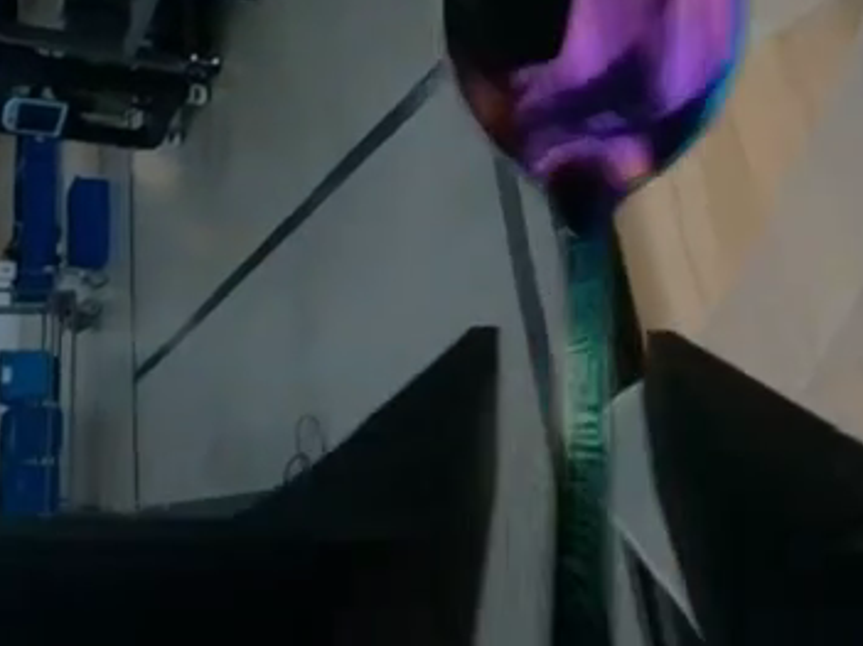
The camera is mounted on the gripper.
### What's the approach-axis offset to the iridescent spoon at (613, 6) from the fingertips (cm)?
1.7 centimetres

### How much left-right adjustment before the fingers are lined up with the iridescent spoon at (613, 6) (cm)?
0.3 centimetres to the right

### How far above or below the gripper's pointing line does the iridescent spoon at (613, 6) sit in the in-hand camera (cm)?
4.7 centimetres up

